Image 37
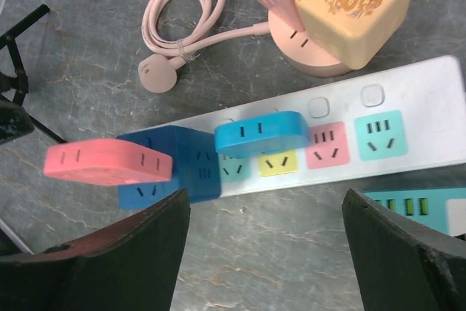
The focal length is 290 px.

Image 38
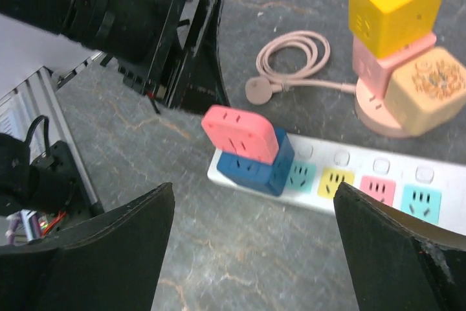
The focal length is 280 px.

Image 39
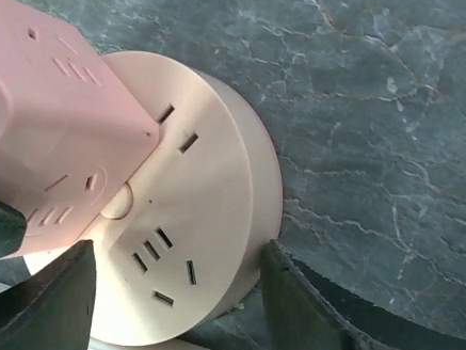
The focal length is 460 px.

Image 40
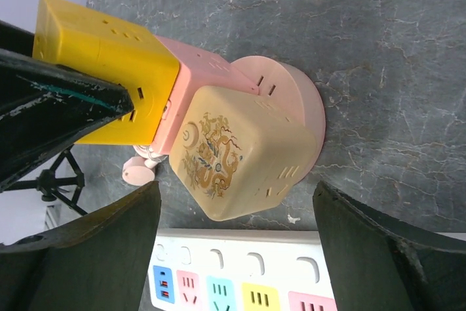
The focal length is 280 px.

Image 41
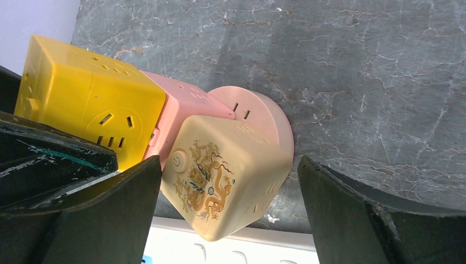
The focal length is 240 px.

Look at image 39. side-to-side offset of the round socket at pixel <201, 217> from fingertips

0.8 cm right, roughly.

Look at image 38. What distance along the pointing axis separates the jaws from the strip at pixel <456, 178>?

Around 7.5 cm to go.

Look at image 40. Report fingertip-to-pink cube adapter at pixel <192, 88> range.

Close to 6.0 cm.

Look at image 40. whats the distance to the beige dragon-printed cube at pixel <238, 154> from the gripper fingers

About 2.4 cm straight-line.

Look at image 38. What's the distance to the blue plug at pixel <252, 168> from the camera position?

Close to 27.4 cm.

